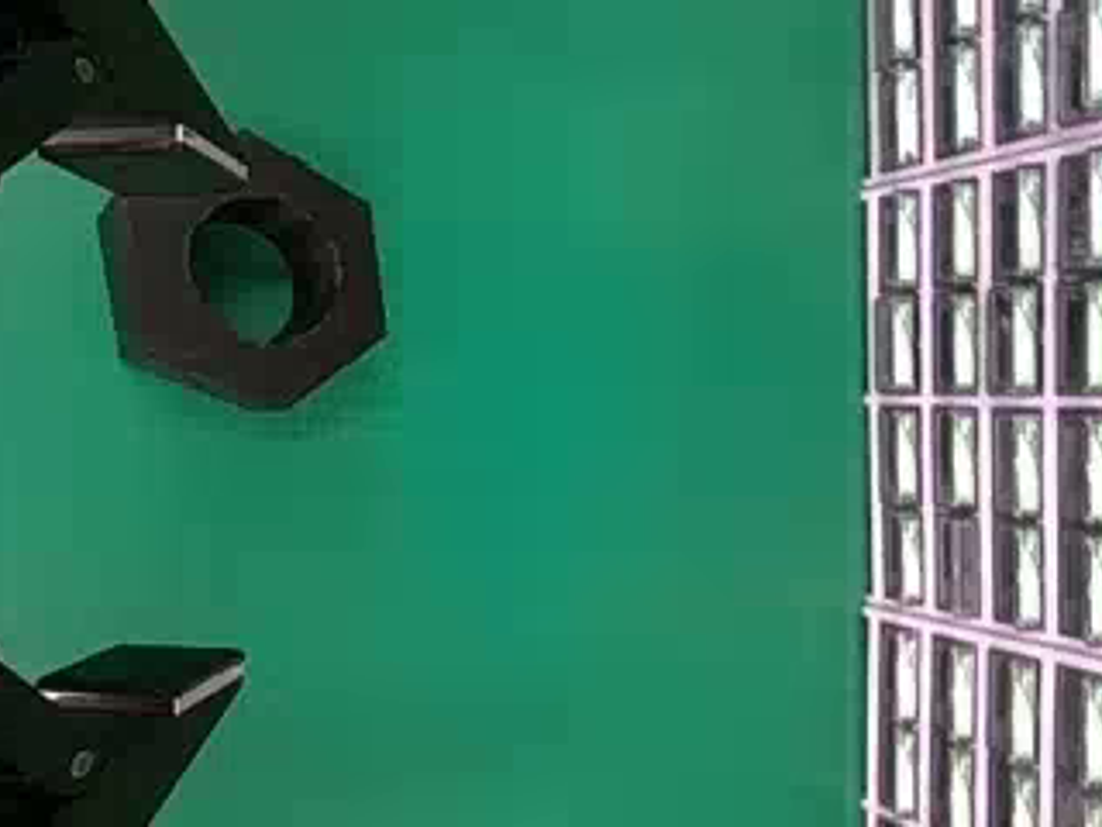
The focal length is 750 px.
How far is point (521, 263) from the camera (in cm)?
38.6
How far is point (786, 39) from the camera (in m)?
0.520
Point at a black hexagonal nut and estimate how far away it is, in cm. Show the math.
Position in the image: (290, 205)
Edges: (110, 295), (376, 254)
Apparent size = sqrt((376 - 110)**2 + (295 - 254)**2) = 269 px
Physical size ~ 8.8 cm
Depth = focal length * physical size / apparent size = 750 * 8.8 / 269 = 24.5 cm
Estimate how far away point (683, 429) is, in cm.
46.6
